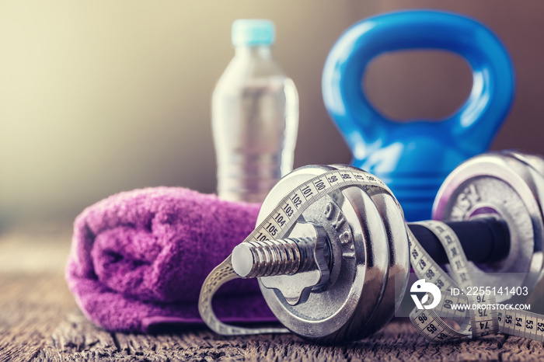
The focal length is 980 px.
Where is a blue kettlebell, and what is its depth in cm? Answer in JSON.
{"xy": [416, 140], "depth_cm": 80.0}
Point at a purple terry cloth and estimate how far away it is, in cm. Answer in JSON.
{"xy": [158, 259], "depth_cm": 63.8}
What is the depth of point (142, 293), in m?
0.647
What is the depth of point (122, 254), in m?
0.653
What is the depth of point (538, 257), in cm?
66.2
